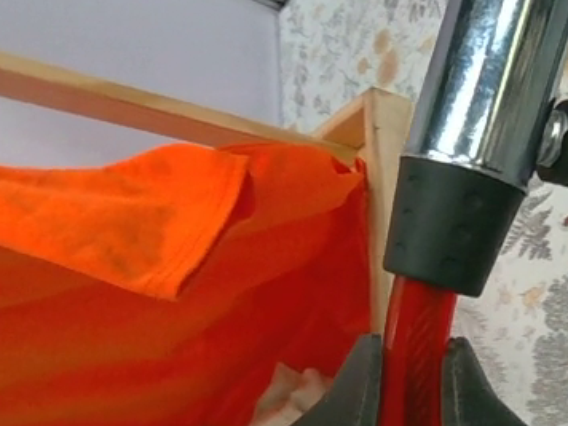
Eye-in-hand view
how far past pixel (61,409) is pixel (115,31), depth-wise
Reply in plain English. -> From the camera, pixel (115,31) is more distant than pixel (61,409) by 34.1 cm.
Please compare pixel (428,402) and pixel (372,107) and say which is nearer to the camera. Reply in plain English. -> Between pixel (428,402) and pixel (372,107), the one more in the foreground is pixel (428,402).
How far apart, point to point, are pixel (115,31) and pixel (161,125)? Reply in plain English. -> Pixel (161,125) lies at a distance from pixel (115,31) of about 29.2 cm.
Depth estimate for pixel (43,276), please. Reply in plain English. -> From the viewpoint of this photo, pixel (43,276) is 43.4 cm away.
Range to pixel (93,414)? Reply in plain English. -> Seen from the camera, pixel (93,414) lies at a depth of 59.7 cm.
